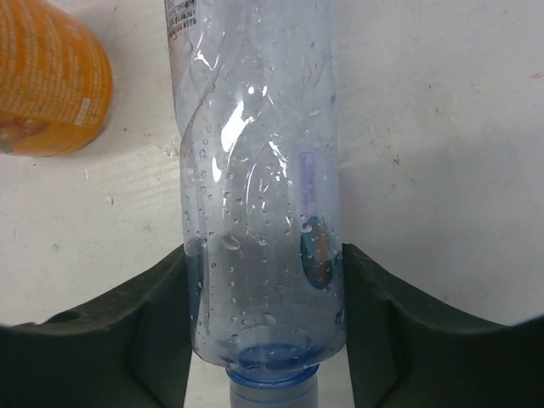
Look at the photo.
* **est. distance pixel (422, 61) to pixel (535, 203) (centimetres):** 7.0
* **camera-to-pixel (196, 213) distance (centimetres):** 11.8
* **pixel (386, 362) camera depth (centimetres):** 8.4
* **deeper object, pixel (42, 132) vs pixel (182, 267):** pixel (42, 132)
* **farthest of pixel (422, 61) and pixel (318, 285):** pixel (422, 61)
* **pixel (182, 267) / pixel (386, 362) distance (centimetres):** 6.5
